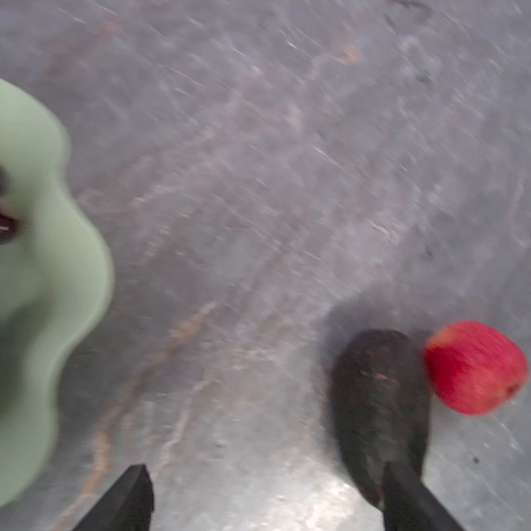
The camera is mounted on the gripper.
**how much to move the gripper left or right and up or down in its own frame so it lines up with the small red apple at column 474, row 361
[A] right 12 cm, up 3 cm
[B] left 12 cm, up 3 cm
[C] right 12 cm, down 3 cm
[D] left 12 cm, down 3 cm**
[C] right 12 cm, down 3 cm

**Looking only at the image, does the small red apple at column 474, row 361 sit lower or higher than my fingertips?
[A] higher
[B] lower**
[A] higher

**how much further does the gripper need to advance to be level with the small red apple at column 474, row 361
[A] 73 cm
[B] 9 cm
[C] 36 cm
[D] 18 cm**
[B] 9 cm

